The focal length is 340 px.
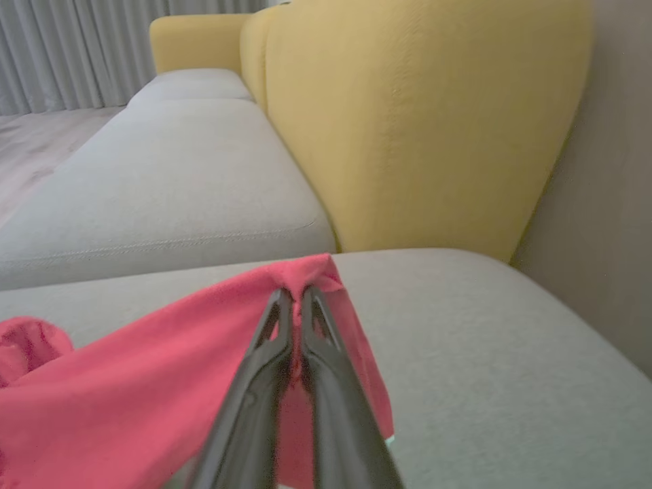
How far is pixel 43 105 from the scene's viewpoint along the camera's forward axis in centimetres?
283.3

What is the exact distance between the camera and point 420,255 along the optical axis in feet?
1.440

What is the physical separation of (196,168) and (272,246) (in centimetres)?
25.8

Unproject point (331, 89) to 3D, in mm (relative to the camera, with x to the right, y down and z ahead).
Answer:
(7, -260, 592)

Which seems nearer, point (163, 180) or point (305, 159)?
point (163, 180)

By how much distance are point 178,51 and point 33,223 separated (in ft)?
7.537

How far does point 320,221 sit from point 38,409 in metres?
0.479

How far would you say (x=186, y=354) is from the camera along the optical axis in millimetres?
121

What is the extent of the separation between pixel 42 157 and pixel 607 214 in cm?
246.7

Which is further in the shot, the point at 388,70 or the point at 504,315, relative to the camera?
the point at 388,70

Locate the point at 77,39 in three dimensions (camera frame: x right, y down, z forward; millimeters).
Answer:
(-2090, -1742, 2705)

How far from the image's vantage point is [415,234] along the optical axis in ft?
1.724

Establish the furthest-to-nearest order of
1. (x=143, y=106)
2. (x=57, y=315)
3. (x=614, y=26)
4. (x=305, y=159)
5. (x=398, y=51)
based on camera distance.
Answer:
(x=143, y=106), (x=305, y=159), (x=614, y=26), (x=398, y=51), (x=57, y=315)

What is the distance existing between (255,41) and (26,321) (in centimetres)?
161.3

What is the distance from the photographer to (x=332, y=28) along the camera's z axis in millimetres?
590

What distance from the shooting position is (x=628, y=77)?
1.506 ft

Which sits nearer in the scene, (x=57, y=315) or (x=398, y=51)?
(x=57, y=315)

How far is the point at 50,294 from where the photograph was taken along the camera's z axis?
12.26 inches

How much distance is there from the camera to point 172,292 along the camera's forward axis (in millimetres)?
324

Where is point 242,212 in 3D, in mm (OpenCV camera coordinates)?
(-135, -51, 535)

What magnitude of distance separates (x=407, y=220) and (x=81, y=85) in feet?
11.702

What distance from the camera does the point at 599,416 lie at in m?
0.241

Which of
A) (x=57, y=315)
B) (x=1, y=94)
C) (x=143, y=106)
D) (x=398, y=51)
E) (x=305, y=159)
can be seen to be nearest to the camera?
(x=57, y=315)
